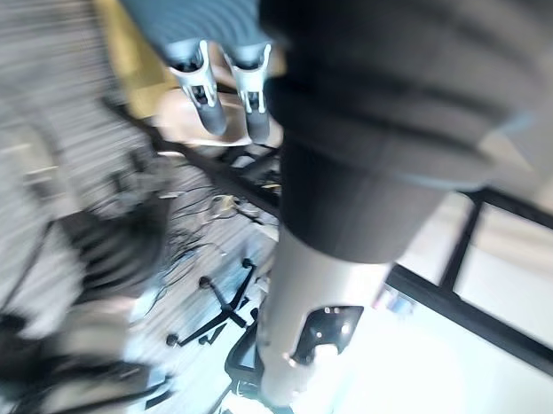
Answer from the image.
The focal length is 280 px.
Distance from camera: which is greater, the spot at (x=151, y=370) or the spot at (x=28, y=381)? Answer in JSON. -> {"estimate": "spot at (x=151, y=370)"}
Distance from camera: which is greater, the spot at (x=314, y=306) or the spot at (x=50, y=290)? Answer in JSON. -> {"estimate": "spot at (x=50, y=290)"}
Distance from camera: which is greater, the spot at (x=4, y=361) or the spot at (x=84, y=161)? Answer in JSON. -> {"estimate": "spot at (x=84, y=161)"}
Between the spot at (x=84, y=161) and the spot at (x=4, y=361), how far is it? Report lengths in cm. Answer in JSON. -> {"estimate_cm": 65.9}
